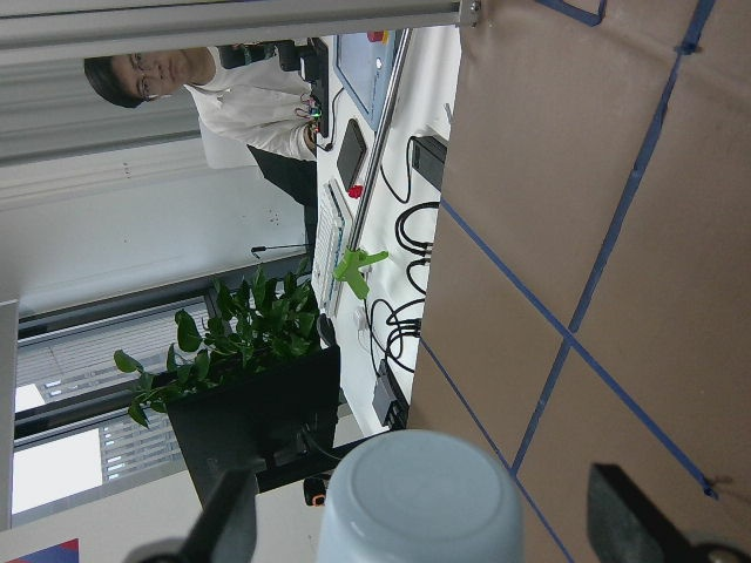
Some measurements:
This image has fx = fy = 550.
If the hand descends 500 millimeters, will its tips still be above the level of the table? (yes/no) no
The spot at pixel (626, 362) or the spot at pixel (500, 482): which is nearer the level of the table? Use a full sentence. Of the spot at pixel (626, 362) and the spot at pixel (500, 482), the spot at pixel (626, 362) is lower.
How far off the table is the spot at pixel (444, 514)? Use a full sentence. Measured up from the table, the spot at pixel (444, 514) is at 263 millimeters.
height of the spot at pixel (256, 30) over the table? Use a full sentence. Relative to the table, the height of the spot at pixel (256, 30) is 209 millimeters.
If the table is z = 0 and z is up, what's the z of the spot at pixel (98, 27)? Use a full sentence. Relative to the table, the height of the spot at pixel (98, 27) is 316 millimeters.
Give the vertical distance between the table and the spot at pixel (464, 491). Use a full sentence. Measured up from the table, the spot at pixel (464, 491) is at 255 millimeters.
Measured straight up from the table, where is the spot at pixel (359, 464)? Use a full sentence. Relative to the table, the height of the spot at pixel (359, 464) is 277 millimeters.
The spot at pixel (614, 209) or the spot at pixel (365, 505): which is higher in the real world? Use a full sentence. Of the spot at pixel (614, 209) and the spot at pixel (365, 505), the spot at pixel (365, 505) is higher.
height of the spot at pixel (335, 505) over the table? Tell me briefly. The spot at pixel (335, 505) is 287 millimeters above the table.
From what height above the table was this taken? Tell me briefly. The camera is 312 millimeters above the table.
